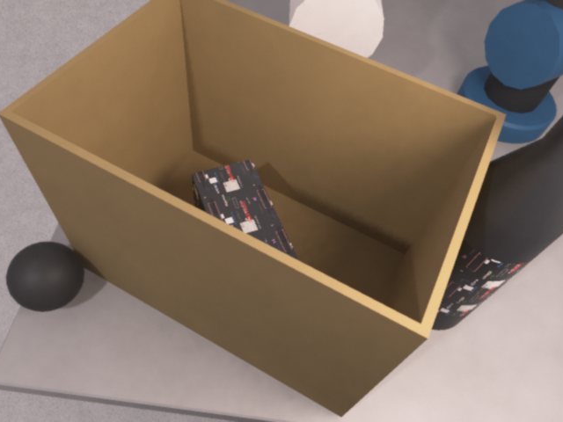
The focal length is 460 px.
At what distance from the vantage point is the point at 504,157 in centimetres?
33.8

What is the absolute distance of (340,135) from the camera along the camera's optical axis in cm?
43.9

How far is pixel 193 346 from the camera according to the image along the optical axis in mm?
446

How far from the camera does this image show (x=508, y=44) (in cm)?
57.3

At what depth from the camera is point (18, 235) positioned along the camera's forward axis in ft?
5.014

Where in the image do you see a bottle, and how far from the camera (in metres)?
[537, 190], 0.310 metres

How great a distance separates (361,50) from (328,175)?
0.148 meters

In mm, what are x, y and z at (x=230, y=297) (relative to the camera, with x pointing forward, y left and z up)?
(337, 37, -64)

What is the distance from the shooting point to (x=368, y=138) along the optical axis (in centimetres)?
42.5

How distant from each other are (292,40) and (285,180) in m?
0.182

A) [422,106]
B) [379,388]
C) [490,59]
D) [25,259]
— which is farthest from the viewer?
[490,59]

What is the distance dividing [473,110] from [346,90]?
0.346 ft

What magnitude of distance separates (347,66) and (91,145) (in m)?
0.227

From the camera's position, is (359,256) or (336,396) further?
(359,256)

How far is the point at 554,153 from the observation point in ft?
0.970

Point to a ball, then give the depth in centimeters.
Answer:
(45, 276), 40.7 centimeters

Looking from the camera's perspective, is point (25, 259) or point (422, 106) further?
point (25, 259)

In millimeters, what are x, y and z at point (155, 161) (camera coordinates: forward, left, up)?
(505, 139, 55)

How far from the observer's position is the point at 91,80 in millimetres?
356
